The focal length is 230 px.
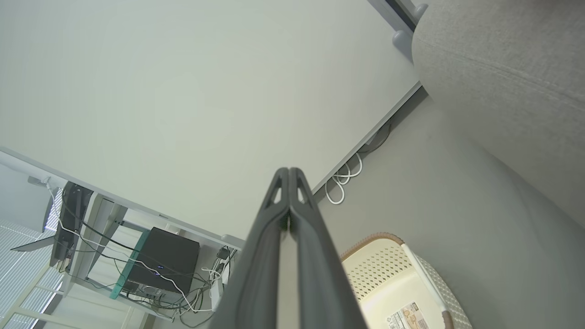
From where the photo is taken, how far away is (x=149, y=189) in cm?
78.9

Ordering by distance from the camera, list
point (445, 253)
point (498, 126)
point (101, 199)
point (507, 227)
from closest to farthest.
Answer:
point (498, 126) → point (507, 227) → point (445, 253) → point (101, 199)

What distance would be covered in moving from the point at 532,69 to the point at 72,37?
0.847 metres

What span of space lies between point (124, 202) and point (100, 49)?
528 mm

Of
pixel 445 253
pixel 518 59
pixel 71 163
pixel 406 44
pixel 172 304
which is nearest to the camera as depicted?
pixel 518 59

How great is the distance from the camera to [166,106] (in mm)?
636

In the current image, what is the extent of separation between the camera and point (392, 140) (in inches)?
29.79

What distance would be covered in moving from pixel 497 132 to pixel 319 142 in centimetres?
51.9

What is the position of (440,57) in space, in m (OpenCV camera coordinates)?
(0.204, -0.143, 0.296)

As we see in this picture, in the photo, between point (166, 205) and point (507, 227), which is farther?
point (166, 205)

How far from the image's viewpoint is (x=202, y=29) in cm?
54.3

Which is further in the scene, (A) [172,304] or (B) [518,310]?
(A) [172,304]

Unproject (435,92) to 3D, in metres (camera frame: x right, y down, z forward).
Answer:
(0.235, -0.114, 0.356)

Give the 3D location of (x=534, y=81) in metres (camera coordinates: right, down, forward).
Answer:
(0.206, -0.068, 0.175)

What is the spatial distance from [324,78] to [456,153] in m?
0.396

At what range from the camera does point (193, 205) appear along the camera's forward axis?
33.34 inches

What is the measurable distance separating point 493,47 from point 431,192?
42.5 centimetres

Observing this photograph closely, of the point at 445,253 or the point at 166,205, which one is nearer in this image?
the point at 445,253

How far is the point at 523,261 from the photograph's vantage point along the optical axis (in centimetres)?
35.9

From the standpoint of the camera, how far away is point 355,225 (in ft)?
2.333

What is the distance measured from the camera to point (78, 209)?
2.721 ft

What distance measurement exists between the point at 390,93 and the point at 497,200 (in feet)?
1.298

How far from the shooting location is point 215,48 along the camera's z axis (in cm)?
56.7
